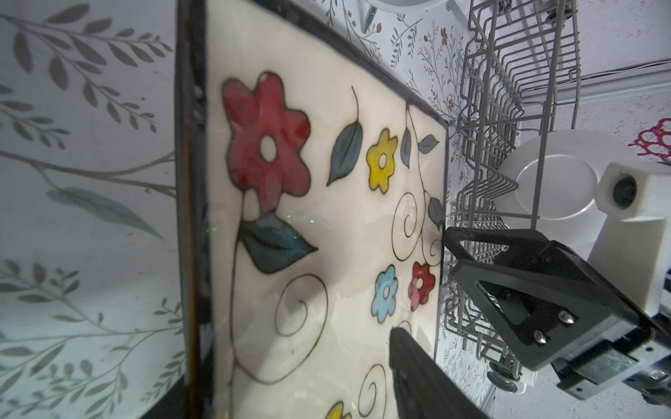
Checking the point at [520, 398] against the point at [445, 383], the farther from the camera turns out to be the point at [520, 398].
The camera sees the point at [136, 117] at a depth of 10.4 cm.
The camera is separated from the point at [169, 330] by 12.0 cm.
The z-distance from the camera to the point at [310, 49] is 9.0 cm.
